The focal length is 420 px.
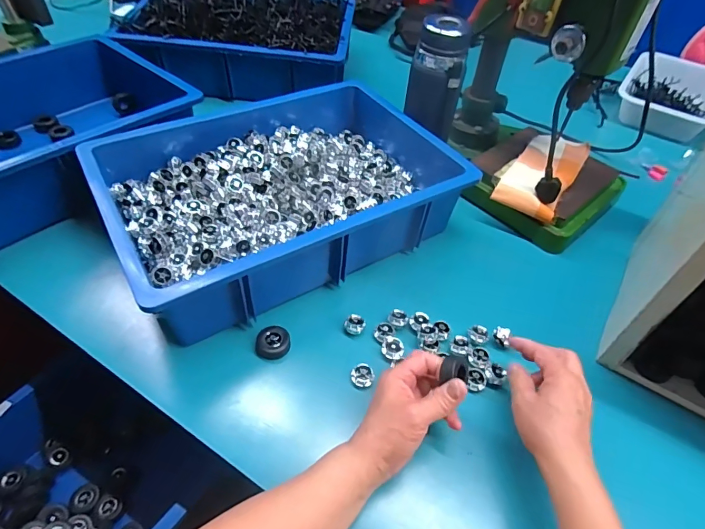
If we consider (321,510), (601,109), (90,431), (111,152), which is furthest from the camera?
(601,109)

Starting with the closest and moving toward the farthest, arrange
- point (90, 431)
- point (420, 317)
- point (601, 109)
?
point (420, 317) < point (90, 431) < point (601, 109)

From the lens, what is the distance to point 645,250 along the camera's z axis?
0.647 metres

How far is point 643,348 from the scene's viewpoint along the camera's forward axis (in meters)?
0.465

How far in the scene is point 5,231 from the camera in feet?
1.827

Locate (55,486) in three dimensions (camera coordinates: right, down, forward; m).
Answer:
(-0.428, 0.320, 0.604)

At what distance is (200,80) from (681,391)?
0.967 metres

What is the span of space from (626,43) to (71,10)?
143.9 centimetres

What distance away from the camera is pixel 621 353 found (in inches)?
18.94

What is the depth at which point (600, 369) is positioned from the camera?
516 mm

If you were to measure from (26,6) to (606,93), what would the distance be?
1.362 m

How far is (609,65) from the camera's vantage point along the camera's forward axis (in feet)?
1.848

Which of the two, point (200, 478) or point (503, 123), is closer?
point (200, 478)

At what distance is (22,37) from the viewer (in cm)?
98.2

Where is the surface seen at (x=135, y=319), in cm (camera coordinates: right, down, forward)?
(-26.7, 6.8, 51.8)

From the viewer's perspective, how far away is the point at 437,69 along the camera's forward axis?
24.67 inches

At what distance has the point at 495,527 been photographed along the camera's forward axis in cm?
38.1

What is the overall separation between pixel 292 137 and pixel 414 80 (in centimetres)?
21.3

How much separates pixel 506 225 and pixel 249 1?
75.4cm

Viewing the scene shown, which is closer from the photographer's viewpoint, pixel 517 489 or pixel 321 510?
pixel 321 510

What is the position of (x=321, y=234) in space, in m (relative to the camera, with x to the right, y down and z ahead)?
(-0.035, -0.033, 0.470)

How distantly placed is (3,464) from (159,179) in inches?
18.45

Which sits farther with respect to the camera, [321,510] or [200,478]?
[200,478]
